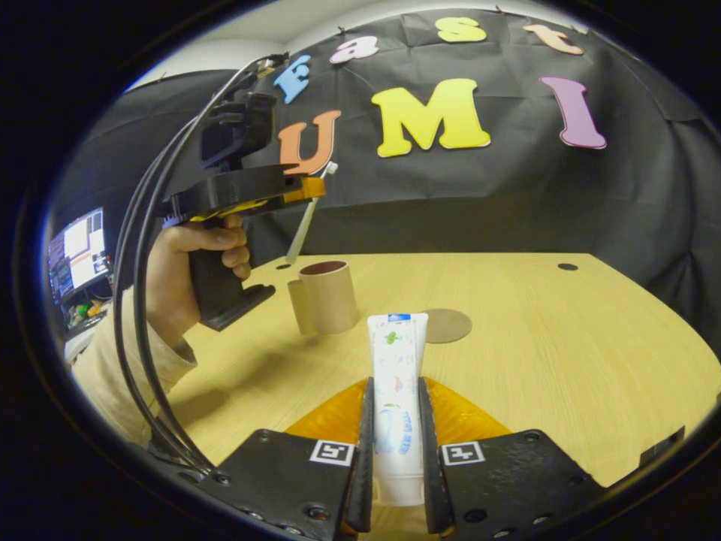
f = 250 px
Which is nearer in depth, the toothpaste seen at (x=396, y=376) or point (x=335, y=255)? -> toothpaste seen at (x=396, y=376)
What's the camera depth reading for the coaster seen at (x=447, y=325)? I need it in cm. -> 32.4
Please tell me the depth of the cup seen at (x=324, y=297) as seen from the camera. I need it in cm. -> 33.9
Depth reading at the table seen at (x=580, y=352)? I need it in cm. -> 18.3
Estimate depth: point (x=588, y=244). I need it in cm. -> 44.9
How far from the camera would you say point (x=523, y=185) is? I need it in cm. -> 50.0
